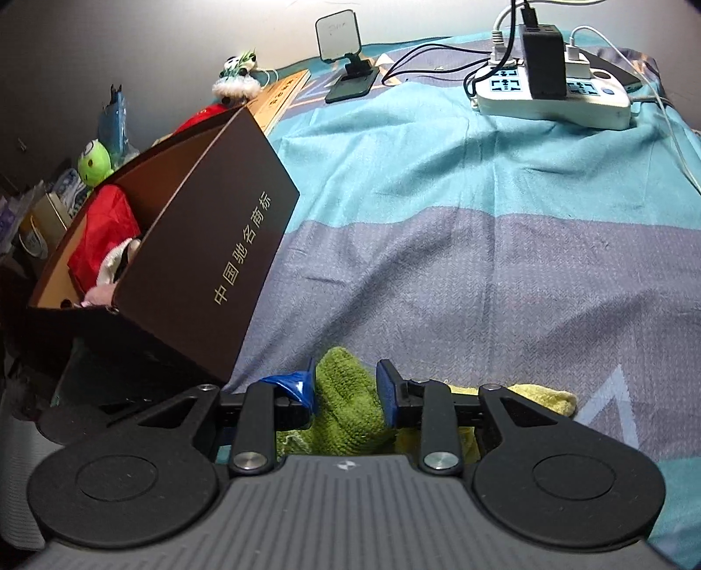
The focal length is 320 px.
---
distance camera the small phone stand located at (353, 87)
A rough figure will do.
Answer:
431 millimeters.
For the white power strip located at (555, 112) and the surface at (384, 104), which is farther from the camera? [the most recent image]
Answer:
The surface at (384, 104).
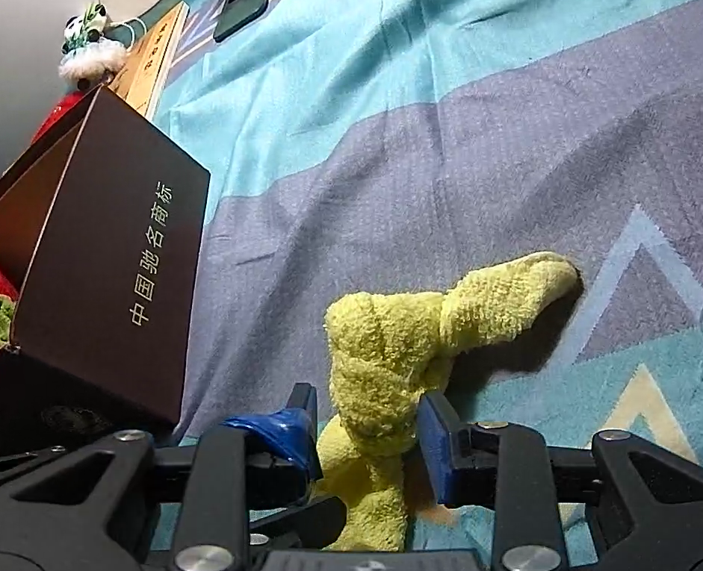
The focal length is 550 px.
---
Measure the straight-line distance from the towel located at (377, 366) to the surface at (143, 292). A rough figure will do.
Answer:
180 millimeters.
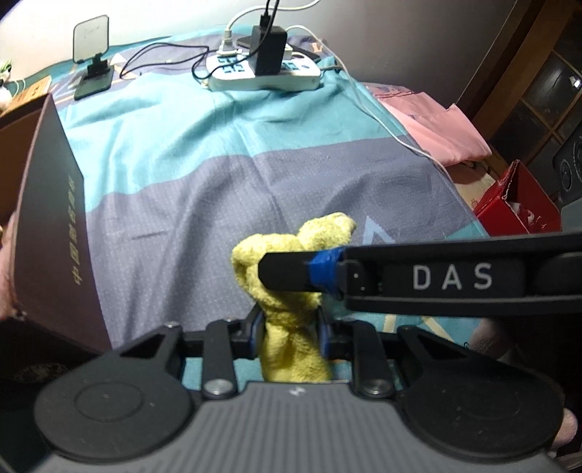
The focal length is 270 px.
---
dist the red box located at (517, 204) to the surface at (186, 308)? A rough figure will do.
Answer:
637 millimeters.
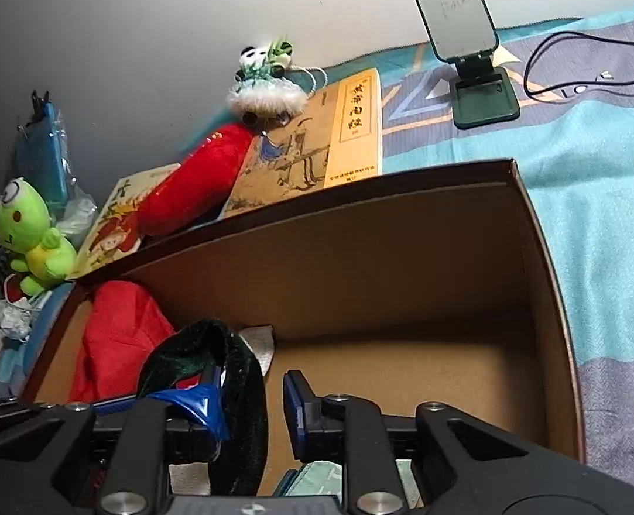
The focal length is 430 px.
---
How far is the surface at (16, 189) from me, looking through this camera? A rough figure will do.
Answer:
549 millimeters.
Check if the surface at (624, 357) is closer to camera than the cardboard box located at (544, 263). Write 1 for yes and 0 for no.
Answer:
0
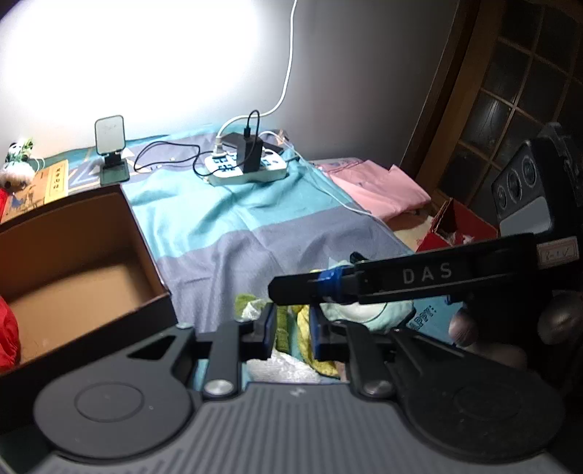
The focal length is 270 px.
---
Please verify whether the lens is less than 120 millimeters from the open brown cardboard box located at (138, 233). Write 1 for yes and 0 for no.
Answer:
0
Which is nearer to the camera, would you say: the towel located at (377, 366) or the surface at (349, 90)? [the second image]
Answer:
The towel located at (377, 366).
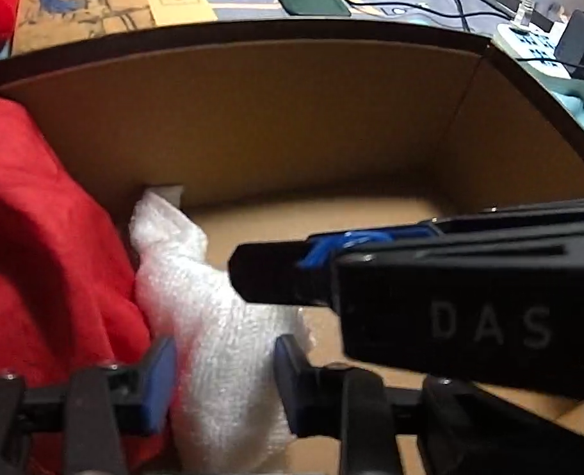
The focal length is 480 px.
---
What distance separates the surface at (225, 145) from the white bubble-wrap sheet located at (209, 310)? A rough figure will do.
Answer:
118 millimeters.
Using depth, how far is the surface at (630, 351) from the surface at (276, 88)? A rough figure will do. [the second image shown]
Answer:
319 millimeters.
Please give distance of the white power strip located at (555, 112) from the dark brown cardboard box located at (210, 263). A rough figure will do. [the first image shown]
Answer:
326 millimeters.
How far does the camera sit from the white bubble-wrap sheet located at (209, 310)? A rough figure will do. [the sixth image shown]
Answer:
164 millimeters.
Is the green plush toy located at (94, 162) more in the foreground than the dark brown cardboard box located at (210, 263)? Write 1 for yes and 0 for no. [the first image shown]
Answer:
0
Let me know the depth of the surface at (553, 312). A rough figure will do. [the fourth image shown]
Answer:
143 millimeters.
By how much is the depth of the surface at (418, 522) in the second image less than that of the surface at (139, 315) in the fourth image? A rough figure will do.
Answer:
91 millimeters.
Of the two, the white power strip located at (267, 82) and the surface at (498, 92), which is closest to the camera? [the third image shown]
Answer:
The white power strip located at (267, 82).
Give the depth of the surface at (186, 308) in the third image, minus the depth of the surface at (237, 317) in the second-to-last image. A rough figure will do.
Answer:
-126 millimeters.
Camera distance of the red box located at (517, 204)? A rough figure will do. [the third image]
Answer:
453 millimeters.
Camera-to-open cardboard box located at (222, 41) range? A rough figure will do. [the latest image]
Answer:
212 millimeters.
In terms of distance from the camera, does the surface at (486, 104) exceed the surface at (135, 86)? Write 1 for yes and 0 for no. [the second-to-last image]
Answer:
1
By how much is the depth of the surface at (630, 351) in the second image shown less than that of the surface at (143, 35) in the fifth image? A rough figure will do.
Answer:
228 millimeters.
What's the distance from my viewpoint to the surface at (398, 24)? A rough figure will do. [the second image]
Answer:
333 millimeters.
